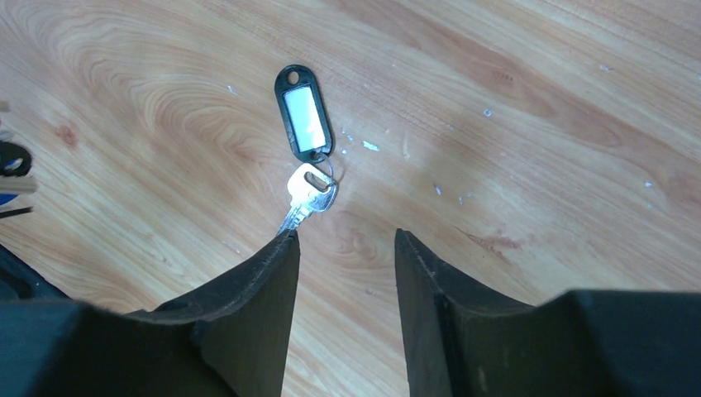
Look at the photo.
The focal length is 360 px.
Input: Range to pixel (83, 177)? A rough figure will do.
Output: roughly 23 cm
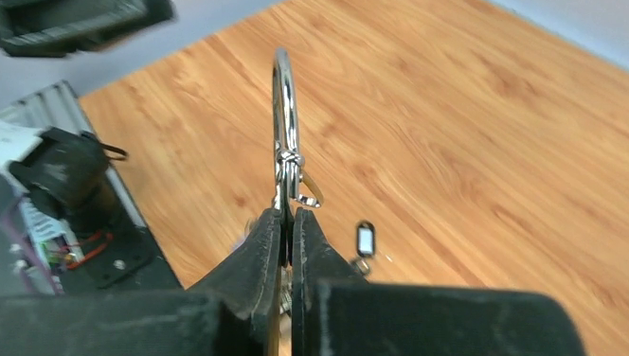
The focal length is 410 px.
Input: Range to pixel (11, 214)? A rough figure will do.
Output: roughly 52 cm
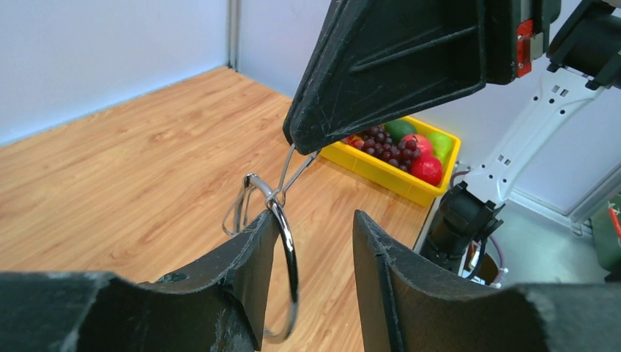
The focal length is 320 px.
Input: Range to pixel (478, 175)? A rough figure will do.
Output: roughly 46 cm
